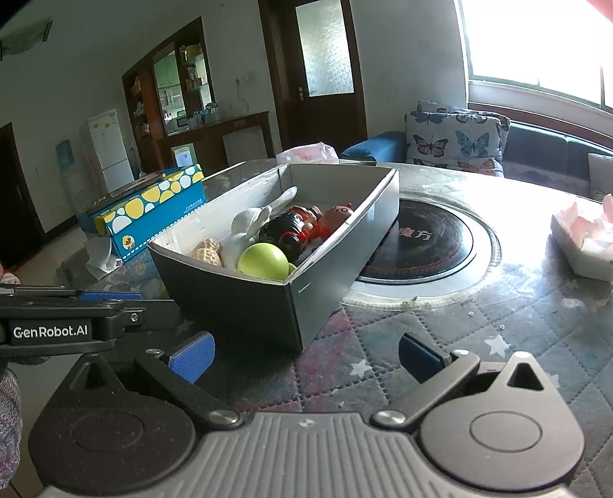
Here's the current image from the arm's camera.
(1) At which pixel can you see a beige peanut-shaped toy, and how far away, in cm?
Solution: 207,251, 29.4 cm
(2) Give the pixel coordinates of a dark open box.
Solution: 245,303
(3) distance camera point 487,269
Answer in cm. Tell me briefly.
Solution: Around 27.7 cm.
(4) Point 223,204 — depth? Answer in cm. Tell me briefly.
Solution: Roughly 35.9 cm from the viewpoint.
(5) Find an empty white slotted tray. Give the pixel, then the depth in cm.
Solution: No empty white slotted tray in view, so I can't say.
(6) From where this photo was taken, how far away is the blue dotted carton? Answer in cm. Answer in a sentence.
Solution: I'd estimate 42.0 cm.
